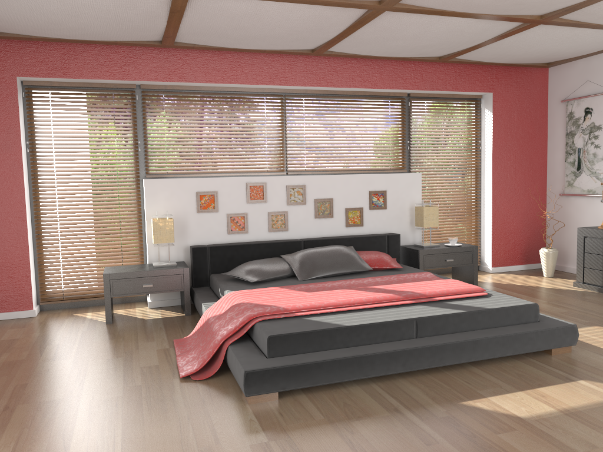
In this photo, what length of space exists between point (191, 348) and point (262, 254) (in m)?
1.61

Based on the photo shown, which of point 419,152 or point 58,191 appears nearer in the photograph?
point 58,191

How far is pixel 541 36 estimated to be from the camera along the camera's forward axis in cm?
458

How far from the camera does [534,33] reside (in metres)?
4.50

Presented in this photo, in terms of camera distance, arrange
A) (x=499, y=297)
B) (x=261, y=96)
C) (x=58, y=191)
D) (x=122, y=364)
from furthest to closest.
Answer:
(x=261, y=96) > (x=58, y=191) > (x=499, y=297) > (x=122, y=364)

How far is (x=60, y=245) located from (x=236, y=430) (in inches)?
126

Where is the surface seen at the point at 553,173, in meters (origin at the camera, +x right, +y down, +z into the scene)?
(3.02, -0.63, 6.25)

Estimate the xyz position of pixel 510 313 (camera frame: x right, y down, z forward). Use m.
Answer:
(1.34, 0.57, 3.36)

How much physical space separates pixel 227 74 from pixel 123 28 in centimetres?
126

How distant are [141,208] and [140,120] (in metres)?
0.84

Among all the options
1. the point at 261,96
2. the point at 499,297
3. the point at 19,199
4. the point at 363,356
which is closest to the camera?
the point at 363,356

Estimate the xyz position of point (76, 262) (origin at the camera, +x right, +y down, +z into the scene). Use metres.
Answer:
(-2.14, 0.34, 4.97)

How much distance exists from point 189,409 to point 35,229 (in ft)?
9.71

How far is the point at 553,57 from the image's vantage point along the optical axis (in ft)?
17.4

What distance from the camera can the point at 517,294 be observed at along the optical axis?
5042 millimetres

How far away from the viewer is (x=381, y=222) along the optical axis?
5.58 m

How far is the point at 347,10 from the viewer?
380 cm

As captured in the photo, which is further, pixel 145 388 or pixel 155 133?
pixel 155 133

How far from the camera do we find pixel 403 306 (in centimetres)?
342

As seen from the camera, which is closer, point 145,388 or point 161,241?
point 145,388

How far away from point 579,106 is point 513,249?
177cm

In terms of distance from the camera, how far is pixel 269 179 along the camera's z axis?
203 inches

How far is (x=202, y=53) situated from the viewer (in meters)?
4.96
